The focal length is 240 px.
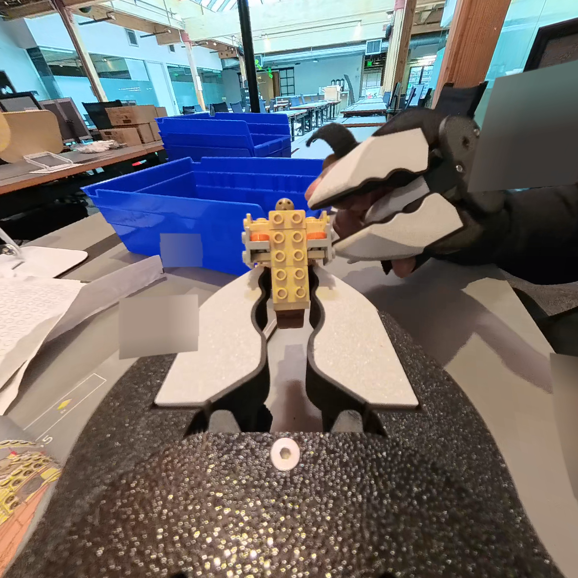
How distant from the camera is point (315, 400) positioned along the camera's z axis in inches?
2.92

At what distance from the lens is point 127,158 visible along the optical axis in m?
1.724

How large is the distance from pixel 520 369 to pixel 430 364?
0.190m

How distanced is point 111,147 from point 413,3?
5.253 metres

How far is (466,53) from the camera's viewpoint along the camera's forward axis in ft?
3.631

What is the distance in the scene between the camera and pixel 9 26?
15.337ft

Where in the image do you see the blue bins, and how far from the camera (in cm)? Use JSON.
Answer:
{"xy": [175, 212], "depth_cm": 28.3}

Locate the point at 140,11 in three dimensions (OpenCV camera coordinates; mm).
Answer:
(-3038, -5679, 4969)

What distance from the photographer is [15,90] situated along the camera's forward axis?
497.4 cm

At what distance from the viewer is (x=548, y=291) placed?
0.947 meters

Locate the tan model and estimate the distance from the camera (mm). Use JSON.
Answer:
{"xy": [289, 262], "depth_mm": 101}

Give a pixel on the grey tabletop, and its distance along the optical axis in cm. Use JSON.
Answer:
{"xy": [500, 391], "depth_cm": 18.0}

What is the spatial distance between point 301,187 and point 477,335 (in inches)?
12.10

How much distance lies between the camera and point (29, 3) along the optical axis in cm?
456.2

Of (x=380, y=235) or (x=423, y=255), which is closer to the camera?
(x=380, y=235)

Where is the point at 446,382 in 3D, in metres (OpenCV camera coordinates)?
(0.044, 0.026, 0.068)

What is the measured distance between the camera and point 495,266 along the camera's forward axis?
11.49 inches

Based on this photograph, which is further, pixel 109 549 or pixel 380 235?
pixel 380 235

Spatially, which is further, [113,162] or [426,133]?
[113,162]

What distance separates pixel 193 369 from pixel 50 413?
20.2 centimetres
